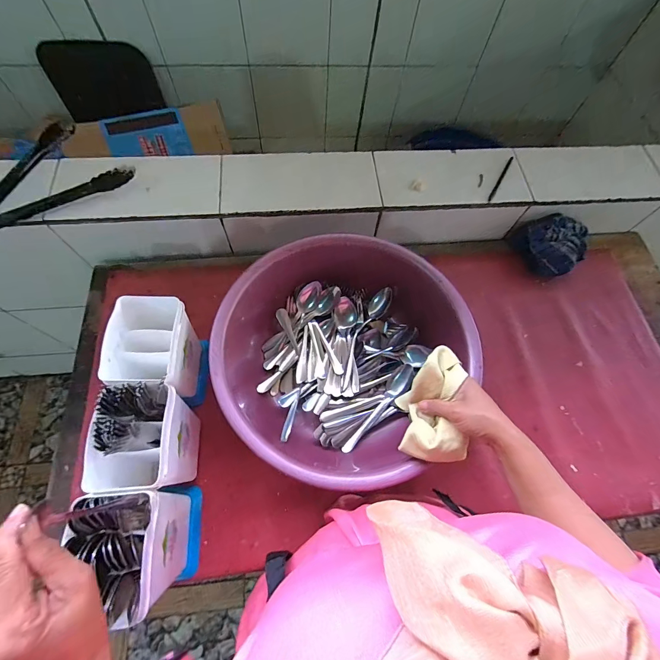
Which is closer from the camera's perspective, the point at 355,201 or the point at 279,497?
the point at 279,497

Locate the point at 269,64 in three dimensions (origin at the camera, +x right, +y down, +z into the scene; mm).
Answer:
(-229, -1010, 1285)

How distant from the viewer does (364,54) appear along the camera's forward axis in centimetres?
126.0

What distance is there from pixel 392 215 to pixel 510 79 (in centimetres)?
128.8

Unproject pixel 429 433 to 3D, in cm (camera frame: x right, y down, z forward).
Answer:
(12.4, 12.9, 42.2)

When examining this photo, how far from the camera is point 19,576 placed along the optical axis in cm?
19.9

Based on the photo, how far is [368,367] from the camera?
0.605 m

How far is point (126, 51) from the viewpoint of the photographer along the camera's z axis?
48.11 inches

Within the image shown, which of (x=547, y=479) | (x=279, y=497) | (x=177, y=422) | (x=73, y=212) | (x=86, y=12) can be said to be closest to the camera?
(x=547, y=479)

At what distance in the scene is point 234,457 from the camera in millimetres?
547

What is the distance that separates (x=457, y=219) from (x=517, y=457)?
473 mm

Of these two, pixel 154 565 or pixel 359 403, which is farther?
pixel 359 403

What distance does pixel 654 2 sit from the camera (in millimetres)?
1079

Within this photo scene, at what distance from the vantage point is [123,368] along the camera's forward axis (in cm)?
47.4

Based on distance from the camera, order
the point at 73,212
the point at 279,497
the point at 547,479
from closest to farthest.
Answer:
the point at 547,479 < the point at 279,497 < the point at 73,212

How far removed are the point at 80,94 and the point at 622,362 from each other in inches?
74.20

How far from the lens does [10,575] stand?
7.74 inches

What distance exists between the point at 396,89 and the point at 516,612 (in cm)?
165.8

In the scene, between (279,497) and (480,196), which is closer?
(279,497)

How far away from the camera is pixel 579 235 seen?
665 millimetres

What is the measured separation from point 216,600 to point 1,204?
44.70 inches

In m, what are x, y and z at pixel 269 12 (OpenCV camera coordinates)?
(-0.204, -1.074, 1.144)
